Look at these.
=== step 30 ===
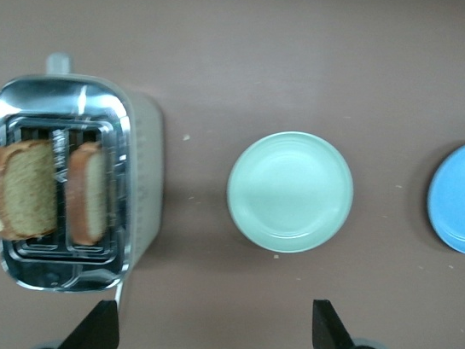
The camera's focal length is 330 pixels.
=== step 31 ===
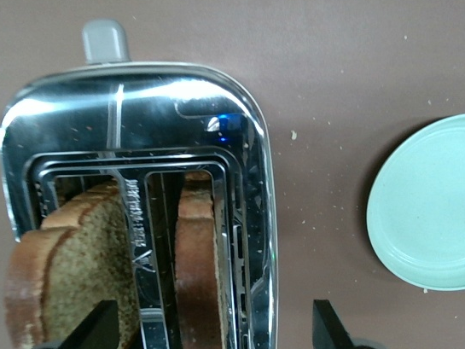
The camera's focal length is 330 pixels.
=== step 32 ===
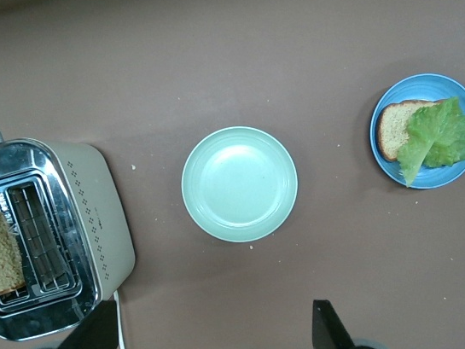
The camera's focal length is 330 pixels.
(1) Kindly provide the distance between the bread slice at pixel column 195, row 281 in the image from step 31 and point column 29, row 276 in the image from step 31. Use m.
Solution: Measured in 3D, the distance from the bread slice at pixel column 195, row 281 in the image from step 31 to point column 29, row 276 in the image from step 31 is 0.077 meters.
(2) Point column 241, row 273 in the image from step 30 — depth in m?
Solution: Point column 241, row 273 in the image from step 30 has a depth from the camera of 0.577 meters.
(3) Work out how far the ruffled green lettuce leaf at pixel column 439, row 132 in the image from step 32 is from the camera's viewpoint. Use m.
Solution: Looking through the camera, the ruffled green lettuce leaf at pixel column 439, row 132 in the image from step 32 is about 0.541 meters away.
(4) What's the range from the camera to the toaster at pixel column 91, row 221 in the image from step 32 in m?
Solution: The picture puts the toaster at pixel column 91, row 221 in the image from step 32 at a depth of 0.444 meters.
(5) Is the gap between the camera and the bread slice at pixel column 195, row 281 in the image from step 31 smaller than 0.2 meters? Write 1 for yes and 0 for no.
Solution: 1
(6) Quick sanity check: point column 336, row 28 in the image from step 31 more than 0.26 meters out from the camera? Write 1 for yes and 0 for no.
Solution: 1
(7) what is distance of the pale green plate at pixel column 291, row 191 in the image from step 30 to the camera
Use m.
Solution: The camera is separated from the pale green plate at pixel column 291, row 191 in the image from step 30 by 0.550 meters.
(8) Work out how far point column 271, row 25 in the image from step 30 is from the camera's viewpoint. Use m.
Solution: The z-distance from the camera to point column 271, row 25 in the image from step 30 is 0.523 meters.
